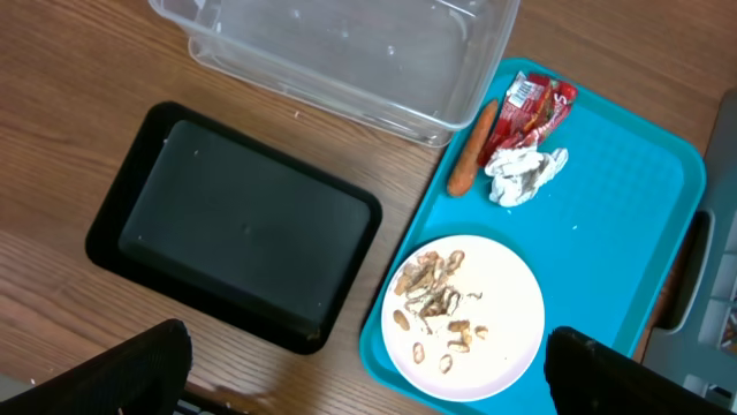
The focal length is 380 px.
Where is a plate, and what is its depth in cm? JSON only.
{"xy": [495, 274], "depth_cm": 43.2}
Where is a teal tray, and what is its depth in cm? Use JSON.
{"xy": [594, 234], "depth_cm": 45.2}
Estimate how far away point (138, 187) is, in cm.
41.1
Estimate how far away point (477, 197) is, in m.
0.443
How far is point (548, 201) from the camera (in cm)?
44.9
